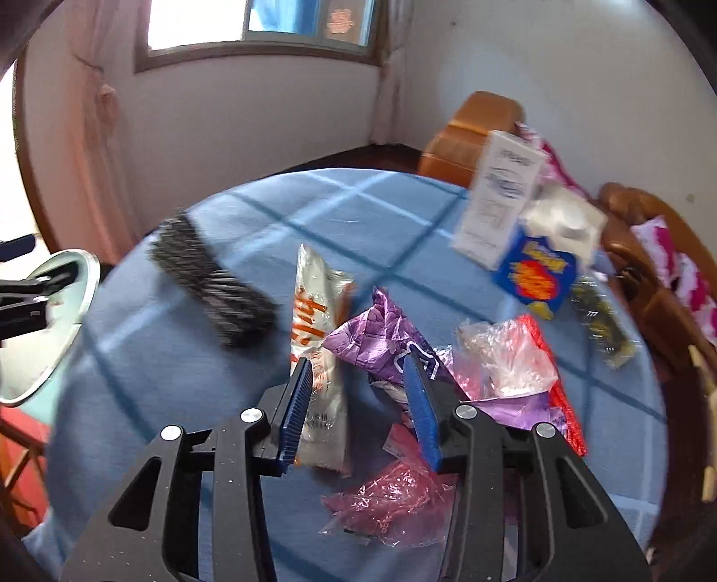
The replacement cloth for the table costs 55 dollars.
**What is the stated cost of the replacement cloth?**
The replacement cloth costs 55 dollars.

**How far off is the purple wrapper seen at (381, 331) from whoever took this picture? Answer in a sentence.**
Its depth is about 12.3 centimetres.

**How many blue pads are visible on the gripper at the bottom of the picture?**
There are two blue pads on the gripper.

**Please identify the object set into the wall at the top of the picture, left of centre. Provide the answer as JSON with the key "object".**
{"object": "window"}

**Any idea how far point (304, 67) is from the blue box seen at (538, 273)? Tell me briefly.**
roughly 171.7 centimetres

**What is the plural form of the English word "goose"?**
The plural form of "goose" is "geese".

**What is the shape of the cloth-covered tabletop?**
The tabletop is round.

